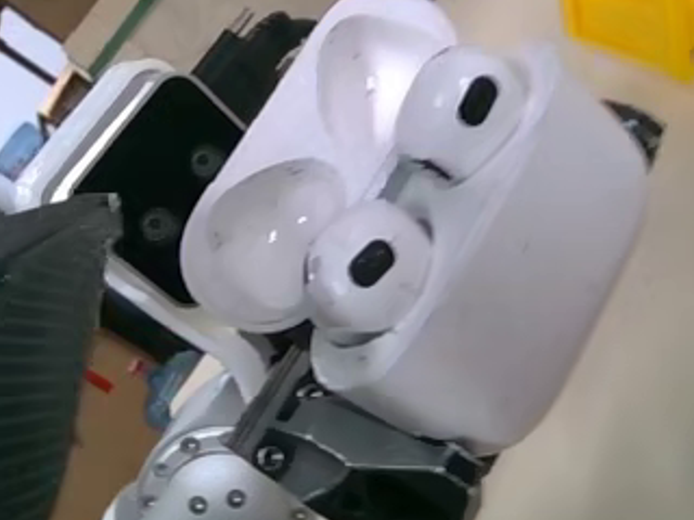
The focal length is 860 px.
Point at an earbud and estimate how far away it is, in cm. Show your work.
Position in the image: (465, 100)
Edges: (433, 168), (489, 55)
Size in the image = √((489 − 433)² + (168 − 55)²) = 126 px
True size ≈ 1.7 cm
Depth = focal length × true size ÷ size in the image = 860 × 1.7 ÷ 126 = 11.6 cm
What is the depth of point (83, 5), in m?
1.014
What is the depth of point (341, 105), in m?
0.141
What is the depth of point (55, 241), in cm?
8.4
